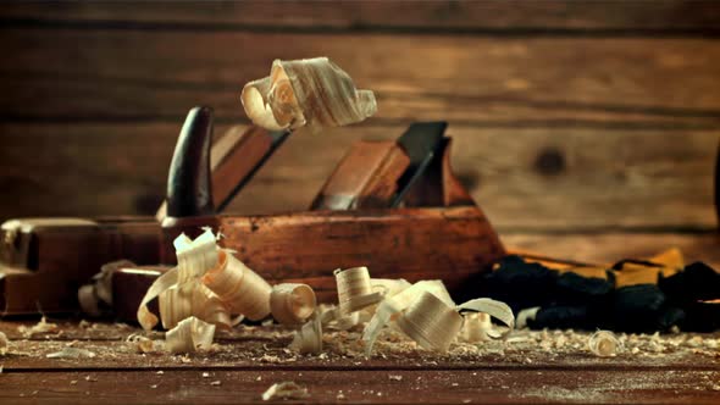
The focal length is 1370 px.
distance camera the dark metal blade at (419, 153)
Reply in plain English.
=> By my estimate, the dark metal blade at (419, 153) is 39.2 in from the camera.
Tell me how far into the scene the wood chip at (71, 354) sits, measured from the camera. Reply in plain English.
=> Measured from the camera, the wood chip at (71, 354) is 31.2 in away.
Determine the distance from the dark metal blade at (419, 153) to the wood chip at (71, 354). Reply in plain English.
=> The dark metal blade at (419, 153) and the wood chip at (71, 354) are 12.5 in apart.
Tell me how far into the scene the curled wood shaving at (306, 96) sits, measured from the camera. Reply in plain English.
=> The range from the camera to the curled wood shaving at (306, 96) is 33.4 in.
